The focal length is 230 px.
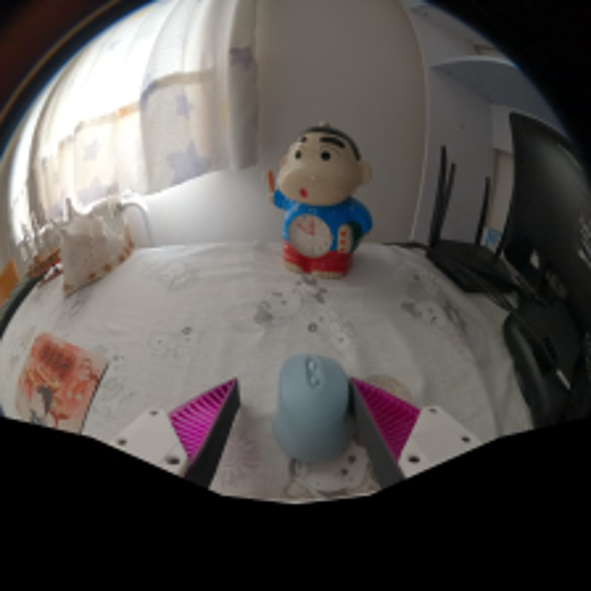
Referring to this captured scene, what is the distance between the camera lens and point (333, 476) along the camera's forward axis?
0.439 ft

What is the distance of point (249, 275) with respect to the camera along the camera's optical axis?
344 mm

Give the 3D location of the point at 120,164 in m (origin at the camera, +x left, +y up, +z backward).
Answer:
(0.515, 0.380, -0.432)

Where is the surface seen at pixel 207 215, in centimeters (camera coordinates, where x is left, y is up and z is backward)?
(26.5, 23.8, -62.7)

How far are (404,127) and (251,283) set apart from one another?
56.9 centimetres

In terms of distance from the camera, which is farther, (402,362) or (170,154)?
(170,154)

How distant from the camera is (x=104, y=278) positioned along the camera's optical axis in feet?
1.13

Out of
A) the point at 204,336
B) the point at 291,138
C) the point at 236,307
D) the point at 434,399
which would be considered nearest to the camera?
the point at 434,399

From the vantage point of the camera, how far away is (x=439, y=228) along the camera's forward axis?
0.37 metres

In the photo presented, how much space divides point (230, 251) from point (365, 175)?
0.868ft

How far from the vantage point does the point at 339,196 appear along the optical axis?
0.848 ft

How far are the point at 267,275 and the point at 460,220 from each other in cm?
60.1

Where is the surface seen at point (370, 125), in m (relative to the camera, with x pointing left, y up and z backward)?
(-0.195, 0.440, -0.454)

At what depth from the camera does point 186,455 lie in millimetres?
64

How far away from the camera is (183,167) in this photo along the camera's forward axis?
456 millimetres

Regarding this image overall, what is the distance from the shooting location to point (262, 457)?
0.15 metres

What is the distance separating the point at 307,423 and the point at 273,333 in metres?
0.14

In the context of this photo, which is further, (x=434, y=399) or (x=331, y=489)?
(x=434, y=399)

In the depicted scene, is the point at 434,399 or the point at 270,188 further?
the point at 270,188

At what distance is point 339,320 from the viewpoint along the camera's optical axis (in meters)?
0.27

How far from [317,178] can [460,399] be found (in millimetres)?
293

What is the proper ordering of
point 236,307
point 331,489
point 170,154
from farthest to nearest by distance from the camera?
point 170,154
point 236,307
point 331,489

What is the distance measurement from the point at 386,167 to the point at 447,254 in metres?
0.32
